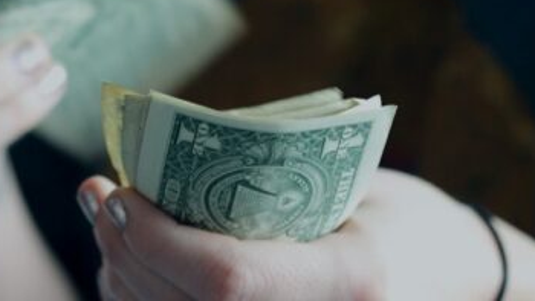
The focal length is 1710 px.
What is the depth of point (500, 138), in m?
0.68
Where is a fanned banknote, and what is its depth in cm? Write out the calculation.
Position in the image: (249, 158)
Opposite edges: (109, 148), (375, 167)
Span in pixels = sqrt((375 - 109)**2 + (167 - 148)**2) = 267 px
Actual span ~ 7.5 cm
Depth = focal length * actual span / span in pixels = 1710 * 7.5 / 267 = 48.0 cm
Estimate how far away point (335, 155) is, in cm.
47.4
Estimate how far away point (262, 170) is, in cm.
47.9
